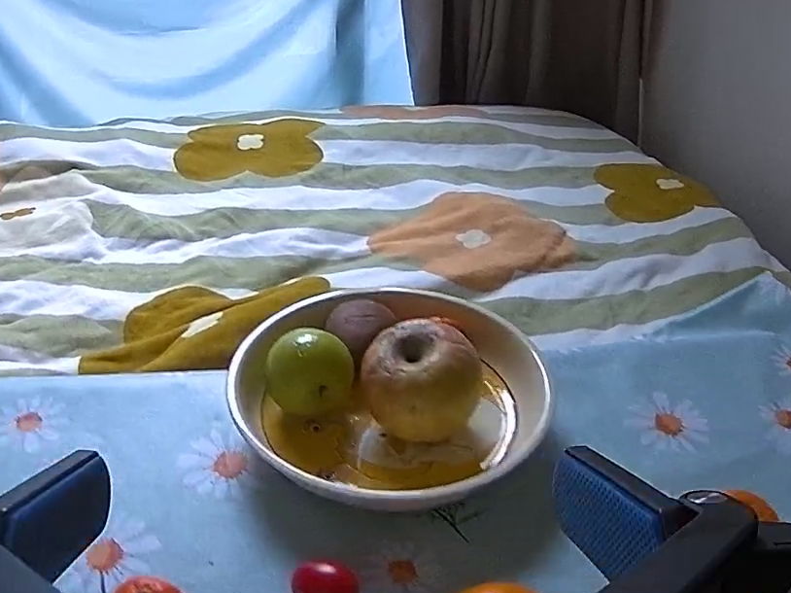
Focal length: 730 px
Prompt: Answer with the object that is smaller in real life, the big yellow-brown apple located at (426, 383) or the small red fruit located at (326, 587).
Response: The small red fruit.

Prompt: To drag the cream bowl located at (528, 398) across to the small red fruit located at (326, 587), does it go up or down in the image?
Response: Down.

Prompt: With the cream bowl located at (528, 398) as reference, answer right or left: where is the green apple located at (309, 370) in the image?
Response: Left.

Prompt: Relative to the small red fruit located at (326, 587), is the cream bowl located at (528, 398) on the left or the right in the image?
Response: Right.

